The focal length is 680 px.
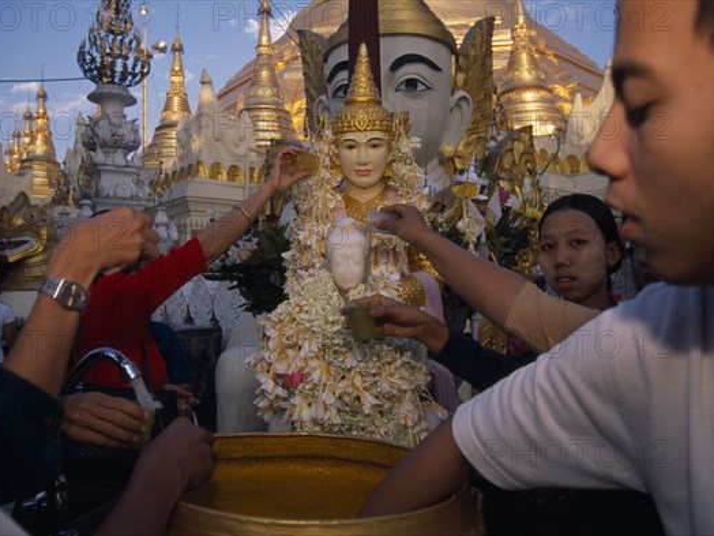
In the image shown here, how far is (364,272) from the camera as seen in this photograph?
2765 millimetres

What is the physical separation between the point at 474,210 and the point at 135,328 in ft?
5.60

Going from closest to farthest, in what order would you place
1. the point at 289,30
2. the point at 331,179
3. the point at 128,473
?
the point at 128,473 < the point at 331,179 < the point at 289,30

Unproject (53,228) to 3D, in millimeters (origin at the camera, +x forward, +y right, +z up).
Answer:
(9356, -4177, 544)

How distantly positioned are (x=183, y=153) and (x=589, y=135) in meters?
9.35

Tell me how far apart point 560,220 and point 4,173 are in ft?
69.5

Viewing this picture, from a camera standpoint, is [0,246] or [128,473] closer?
[128,473]

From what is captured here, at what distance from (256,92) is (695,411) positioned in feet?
54.1

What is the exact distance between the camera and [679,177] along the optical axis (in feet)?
2.56

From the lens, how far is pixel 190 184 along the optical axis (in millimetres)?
13316

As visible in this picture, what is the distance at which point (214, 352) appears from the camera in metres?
5.96

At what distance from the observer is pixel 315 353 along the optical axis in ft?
8.69

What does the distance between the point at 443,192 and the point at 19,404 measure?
3565mm

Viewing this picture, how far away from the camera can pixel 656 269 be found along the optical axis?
840 mm

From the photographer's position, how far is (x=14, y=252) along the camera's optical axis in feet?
27.8

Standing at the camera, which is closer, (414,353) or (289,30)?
(414,353)

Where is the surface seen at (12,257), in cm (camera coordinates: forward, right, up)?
(847, -430, 14)

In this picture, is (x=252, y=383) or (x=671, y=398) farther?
(x=252, y=383)

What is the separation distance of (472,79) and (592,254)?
10.3ft

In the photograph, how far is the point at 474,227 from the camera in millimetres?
3271

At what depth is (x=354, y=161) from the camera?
3.15 metres

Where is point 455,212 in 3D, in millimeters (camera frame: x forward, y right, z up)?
(3644, 524, 297)

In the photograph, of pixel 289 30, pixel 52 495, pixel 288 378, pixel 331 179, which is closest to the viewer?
pixel 52 495
